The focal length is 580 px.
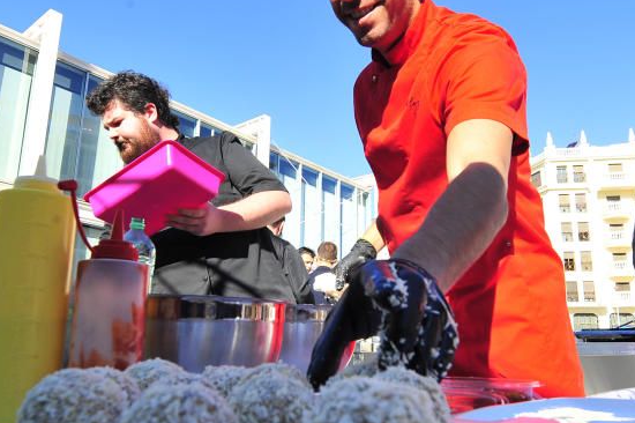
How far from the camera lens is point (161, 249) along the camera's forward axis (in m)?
2.01

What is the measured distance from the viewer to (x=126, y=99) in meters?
2.02

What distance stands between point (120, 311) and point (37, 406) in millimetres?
389

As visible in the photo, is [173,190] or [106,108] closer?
[173,190]

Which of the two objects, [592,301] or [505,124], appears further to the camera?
[592,301]

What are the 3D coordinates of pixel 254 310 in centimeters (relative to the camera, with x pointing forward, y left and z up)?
(106, 12, -18)

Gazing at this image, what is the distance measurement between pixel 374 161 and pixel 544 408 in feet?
2.71

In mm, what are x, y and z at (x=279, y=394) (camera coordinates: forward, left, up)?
(494, 32, -155)

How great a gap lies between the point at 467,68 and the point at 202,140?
128 cm

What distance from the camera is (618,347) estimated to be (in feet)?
10.6

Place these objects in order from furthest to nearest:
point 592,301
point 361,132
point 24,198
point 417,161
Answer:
1. point 592,301
2. point 361,132
3. point 417,161
4. point 24,198

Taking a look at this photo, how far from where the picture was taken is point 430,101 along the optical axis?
1256 millimetres

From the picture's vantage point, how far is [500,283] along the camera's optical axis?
1261 millimetres

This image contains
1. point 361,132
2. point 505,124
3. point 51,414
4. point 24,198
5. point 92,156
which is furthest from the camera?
point 92,156

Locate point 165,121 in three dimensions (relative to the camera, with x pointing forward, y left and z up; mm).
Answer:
(2144, 562, 331)

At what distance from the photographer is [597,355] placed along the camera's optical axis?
3.42 m

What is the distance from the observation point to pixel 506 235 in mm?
1279

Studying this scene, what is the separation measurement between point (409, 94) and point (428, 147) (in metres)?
0.14

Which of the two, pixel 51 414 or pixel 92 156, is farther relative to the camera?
pixel 92 156

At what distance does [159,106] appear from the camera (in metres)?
2.13

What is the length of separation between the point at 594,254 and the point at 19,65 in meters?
36.3

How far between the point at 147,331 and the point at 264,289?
1016 millimetres

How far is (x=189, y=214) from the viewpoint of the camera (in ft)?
4.85
